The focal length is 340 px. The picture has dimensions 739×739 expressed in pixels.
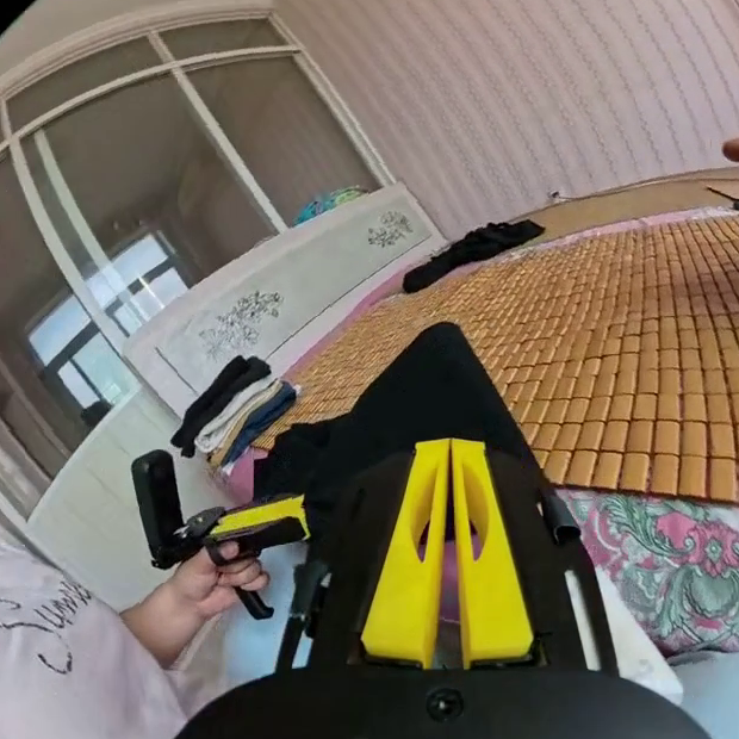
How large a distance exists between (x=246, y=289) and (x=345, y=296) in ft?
1.768

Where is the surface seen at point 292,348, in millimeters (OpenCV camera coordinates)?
(-381, -109, 1688)

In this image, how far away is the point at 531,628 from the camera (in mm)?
46

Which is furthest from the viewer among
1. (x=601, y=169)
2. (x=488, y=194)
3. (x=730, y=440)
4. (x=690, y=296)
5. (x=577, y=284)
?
(x=488, y=194)

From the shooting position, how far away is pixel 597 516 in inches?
8.88

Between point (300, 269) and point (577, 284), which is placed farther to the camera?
point (300, 269)

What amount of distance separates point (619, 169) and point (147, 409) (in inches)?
106.51

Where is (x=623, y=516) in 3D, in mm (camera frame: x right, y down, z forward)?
(213, 118, 209)

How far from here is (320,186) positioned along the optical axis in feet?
8.846

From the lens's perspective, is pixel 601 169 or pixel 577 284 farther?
pixel 601 169

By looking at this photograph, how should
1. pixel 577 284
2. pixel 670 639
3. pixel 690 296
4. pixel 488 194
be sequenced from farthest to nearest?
pixel 488 194 → pixel 577 284 → pixel 690 296 → pixel 670 639

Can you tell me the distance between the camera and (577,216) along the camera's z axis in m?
1.232

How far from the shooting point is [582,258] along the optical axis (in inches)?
30.02

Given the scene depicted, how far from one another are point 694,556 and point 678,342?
0.990 feet

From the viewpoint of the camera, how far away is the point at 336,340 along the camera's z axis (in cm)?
152.8

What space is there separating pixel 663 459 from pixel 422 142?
250.5 cm

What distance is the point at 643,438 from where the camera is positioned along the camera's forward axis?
0.251 metres

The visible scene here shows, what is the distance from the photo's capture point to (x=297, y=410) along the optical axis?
1.025 m

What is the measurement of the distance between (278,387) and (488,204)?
6.192 ft

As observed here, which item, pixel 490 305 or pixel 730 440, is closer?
pixel 730 440

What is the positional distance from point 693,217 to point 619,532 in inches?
40.34

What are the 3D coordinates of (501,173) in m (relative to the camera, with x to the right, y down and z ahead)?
(0.763, -1.311, 1.922)

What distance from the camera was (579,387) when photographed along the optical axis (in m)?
0.372
